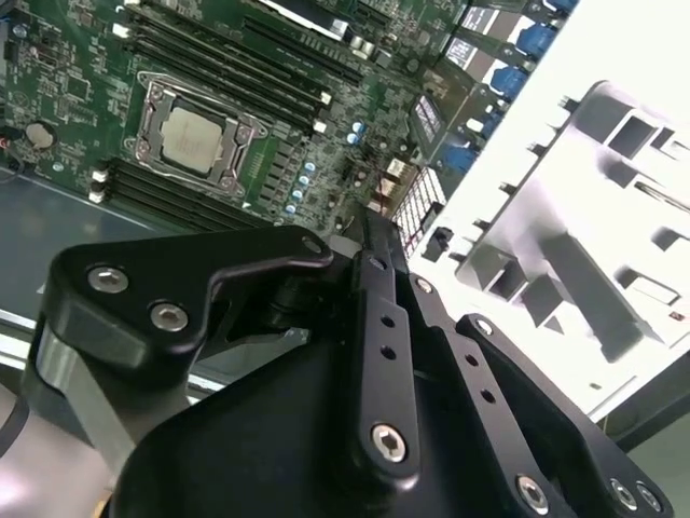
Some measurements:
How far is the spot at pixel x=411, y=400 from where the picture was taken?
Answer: 0.075 m or so.
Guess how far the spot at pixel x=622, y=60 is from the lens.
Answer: Close to 0.314 m.
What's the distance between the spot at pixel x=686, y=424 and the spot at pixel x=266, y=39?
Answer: The distance is about 2.108 m.
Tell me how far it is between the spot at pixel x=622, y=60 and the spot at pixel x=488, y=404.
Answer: I'd say 0.341 m.
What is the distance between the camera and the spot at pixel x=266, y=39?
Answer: Close to 0.298 m.
